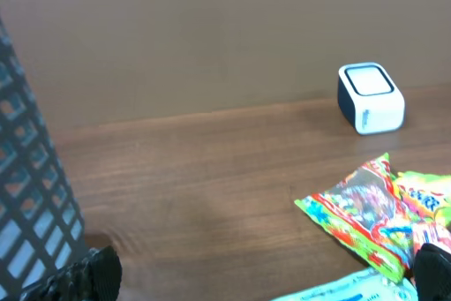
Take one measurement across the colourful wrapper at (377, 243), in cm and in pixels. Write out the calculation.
Actual span ≈ 12.7 cm
Endpoints: (343, 181), (398, 281)
Span in the image = √((398 − 343)² + (281 − 181)²) = 114 px
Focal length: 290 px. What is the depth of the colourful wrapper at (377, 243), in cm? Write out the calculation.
Distance from the camera = focal length × actual span ÷ span in the image = 290 × 12.7 ÷ 114 = 32.3 cm
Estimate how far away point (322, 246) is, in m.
0.321
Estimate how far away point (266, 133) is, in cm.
53.7
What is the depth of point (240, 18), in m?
0.535
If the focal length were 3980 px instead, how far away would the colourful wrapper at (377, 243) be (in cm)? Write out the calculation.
Distance from the camera = focal length × actual span ÷ span in the image = 3980 × 12.7 ÷ 114 = 443.4 cm
